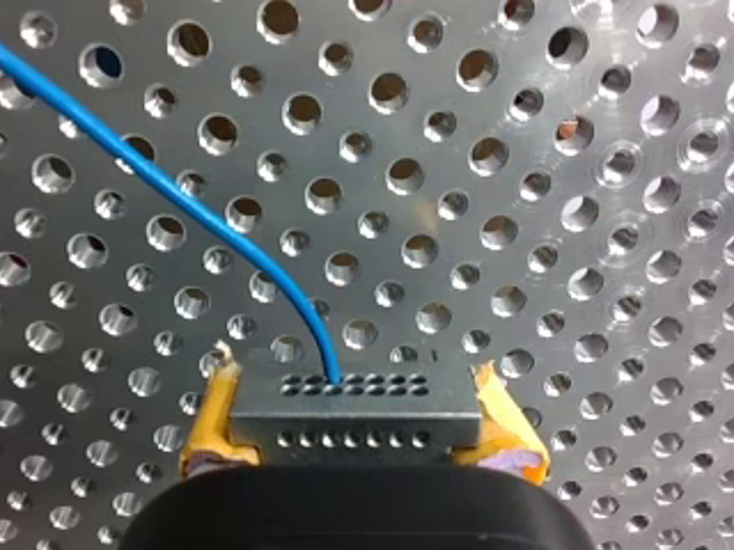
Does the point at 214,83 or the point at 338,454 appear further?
the point at 214,83

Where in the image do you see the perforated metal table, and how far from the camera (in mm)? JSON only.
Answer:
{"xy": [595, 230], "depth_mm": 177}

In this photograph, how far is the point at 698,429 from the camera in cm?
20.7

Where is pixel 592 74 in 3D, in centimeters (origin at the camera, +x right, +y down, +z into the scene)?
(5.1, -4.5, 16.0)

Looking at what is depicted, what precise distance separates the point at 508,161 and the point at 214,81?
71 millimetres

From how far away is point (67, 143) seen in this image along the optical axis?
6.18 inches

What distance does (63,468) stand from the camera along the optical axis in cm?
19.7

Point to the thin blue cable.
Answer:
(196, 207)

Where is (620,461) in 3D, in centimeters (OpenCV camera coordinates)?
(7.6, 5.6, 21.1)

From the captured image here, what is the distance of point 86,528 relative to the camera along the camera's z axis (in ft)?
0.680

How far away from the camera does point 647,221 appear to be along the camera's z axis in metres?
0.177

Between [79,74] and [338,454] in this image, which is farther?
[79,74]

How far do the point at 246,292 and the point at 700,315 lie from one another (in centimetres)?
12.2

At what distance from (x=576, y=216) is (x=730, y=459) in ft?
0.318

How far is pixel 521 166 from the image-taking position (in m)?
0.168

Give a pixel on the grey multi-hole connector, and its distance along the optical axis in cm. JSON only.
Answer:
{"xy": [356, 425], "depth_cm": 11.3}

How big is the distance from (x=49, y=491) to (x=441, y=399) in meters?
0.143

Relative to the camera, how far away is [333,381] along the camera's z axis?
121 millimetres

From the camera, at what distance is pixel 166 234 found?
17.2 centimetres
